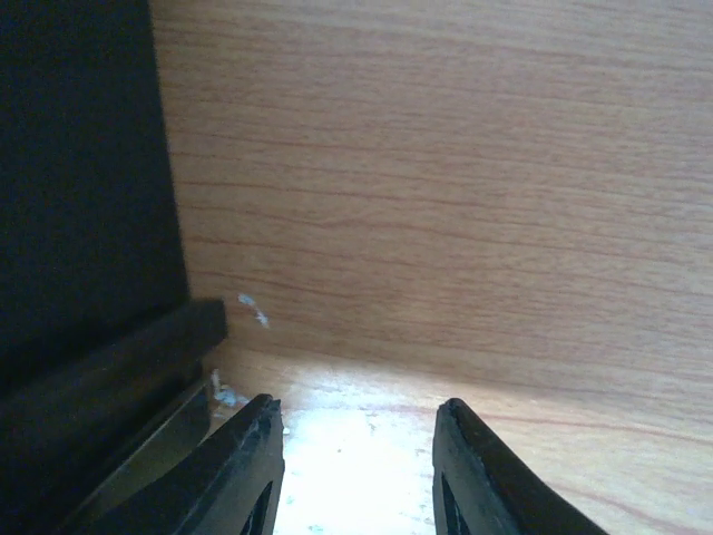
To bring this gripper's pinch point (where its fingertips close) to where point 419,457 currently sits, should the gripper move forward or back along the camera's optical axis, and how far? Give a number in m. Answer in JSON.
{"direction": "forward", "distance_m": 0.018}

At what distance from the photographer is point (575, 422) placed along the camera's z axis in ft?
0.353

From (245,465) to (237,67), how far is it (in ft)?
0.284

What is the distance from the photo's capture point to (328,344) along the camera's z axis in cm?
11.1

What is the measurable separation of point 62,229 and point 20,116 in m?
0.019

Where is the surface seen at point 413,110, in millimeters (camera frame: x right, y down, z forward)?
(13, -36, 100)

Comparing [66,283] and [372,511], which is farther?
[372,511]

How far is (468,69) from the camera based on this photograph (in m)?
0.098

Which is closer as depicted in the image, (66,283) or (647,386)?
(66,283)

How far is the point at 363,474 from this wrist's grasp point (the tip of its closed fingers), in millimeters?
31

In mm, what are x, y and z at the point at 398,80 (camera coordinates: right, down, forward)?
(10, -42, 100)

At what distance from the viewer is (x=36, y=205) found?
7.0 centimetres

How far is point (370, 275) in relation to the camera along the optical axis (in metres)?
0.107

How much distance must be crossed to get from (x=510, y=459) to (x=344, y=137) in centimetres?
7.5

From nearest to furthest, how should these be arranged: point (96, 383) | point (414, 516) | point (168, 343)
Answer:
point (96, 383) < point (168, 343) < point (414, 516)

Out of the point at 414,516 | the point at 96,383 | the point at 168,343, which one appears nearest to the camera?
the point at 96,383

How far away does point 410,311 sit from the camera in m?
0.108

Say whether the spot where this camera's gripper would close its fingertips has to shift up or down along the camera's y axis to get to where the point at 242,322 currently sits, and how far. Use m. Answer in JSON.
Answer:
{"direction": "up", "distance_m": 0.018}

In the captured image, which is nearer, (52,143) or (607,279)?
(52,143)

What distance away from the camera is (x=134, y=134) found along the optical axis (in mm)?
95

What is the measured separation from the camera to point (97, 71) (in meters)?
0.086

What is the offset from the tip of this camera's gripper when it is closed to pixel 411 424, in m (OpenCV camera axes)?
(0.013, 0.008, 0.017)

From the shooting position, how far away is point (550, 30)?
0.095m

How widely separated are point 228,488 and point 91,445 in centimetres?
2.6

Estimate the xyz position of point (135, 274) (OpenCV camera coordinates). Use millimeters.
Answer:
(-47, 2, 92)

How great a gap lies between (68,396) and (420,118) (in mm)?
87

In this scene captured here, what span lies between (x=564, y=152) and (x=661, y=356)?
5.4 centimetres
